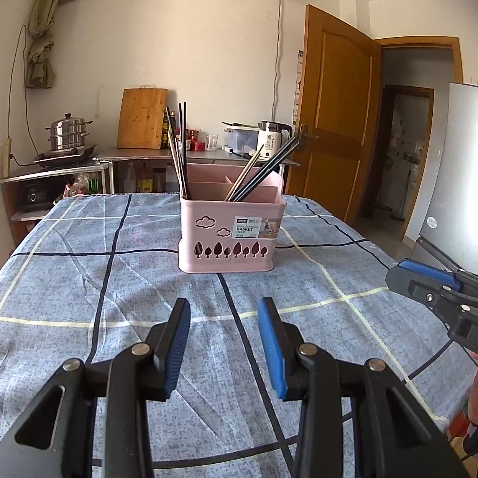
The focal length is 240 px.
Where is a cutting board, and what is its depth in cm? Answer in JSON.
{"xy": [142, 112], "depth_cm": 133.3}
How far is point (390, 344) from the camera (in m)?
0.226
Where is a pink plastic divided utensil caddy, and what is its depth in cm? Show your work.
Pixel: (225, 236)
Endpoints: (181, 217), (280, 222)
Size in the image = √((280 - 181)² + (222 - 217)²) = 99 px
Real size ≈ 13.7 cm
Distance = focal length × real size / size in the image = 240 × 13.7 / 99 = 33.2 cm
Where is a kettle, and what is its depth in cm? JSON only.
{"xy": [269, 136], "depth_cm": 124.9}
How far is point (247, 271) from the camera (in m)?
0.355
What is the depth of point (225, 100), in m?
1.475
